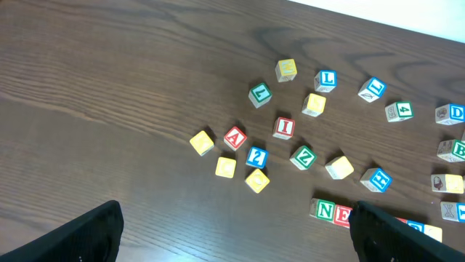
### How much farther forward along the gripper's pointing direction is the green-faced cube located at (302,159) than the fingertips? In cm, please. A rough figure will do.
27

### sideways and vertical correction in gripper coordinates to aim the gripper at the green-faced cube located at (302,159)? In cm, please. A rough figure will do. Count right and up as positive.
[12, -15]

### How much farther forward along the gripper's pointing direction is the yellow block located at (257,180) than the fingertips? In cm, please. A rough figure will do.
24

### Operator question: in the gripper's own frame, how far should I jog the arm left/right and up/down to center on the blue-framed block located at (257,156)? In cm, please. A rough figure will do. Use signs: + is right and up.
[4, -14]

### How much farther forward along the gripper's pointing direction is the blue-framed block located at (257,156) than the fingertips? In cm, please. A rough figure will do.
27

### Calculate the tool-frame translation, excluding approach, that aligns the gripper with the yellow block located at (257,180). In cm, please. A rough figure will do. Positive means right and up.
[4, -17]

